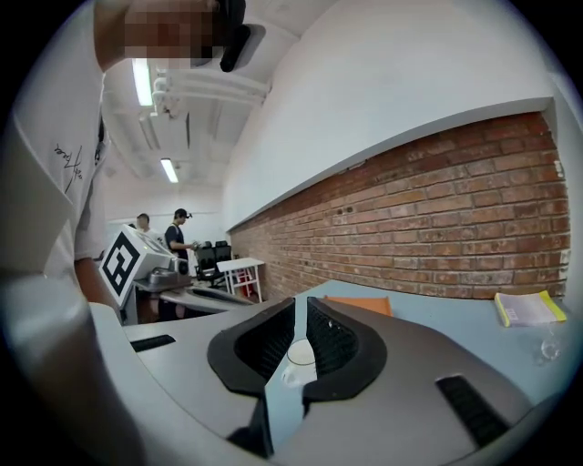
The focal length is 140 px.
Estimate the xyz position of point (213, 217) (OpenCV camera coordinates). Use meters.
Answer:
(-2.484, -0.423, 3.810)

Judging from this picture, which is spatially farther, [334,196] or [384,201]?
[334,196]

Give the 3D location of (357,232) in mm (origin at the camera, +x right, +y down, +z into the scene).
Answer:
(342, 4, 722)

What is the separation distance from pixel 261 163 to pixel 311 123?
2.643 feet

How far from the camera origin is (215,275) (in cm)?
259.2

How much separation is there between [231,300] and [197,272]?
3400 mm

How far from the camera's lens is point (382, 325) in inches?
2.87

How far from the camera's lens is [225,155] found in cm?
277.0

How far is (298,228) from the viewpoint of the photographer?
3.846ft

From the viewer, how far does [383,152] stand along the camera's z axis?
551 millimetres

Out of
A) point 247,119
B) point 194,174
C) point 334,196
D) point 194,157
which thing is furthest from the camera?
point 194,174

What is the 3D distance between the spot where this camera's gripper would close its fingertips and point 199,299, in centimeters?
9.6

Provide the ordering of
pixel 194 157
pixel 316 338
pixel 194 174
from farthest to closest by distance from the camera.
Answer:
pixel 194 174 > pixel 194 157 > pixel 316 338

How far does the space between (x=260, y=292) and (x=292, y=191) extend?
182.5 cm

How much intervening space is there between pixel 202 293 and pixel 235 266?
5.911 ft

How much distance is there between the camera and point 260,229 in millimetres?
1875

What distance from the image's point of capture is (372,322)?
78 millimetres

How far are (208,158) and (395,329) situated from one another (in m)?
3.887

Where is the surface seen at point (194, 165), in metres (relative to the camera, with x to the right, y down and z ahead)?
(-2.546, -1.685, 2.816)

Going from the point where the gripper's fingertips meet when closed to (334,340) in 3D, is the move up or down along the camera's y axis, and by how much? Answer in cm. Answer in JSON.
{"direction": "down", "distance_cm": 2.5}

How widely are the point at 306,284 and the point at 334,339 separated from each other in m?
1.117

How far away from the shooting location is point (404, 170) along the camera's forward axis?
0.488 meters

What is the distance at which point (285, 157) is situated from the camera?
100.3cm

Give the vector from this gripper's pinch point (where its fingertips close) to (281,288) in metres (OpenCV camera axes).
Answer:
(-0.150, 0.597, 1.414)

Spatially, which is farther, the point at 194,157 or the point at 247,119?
the point at 194,157

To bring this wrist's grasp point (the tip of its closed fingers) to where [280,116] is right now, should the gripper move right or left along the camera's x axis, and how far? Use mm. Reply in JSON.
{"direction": "left", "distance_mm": 132}

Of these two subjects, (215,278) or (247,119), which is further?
(215,278)
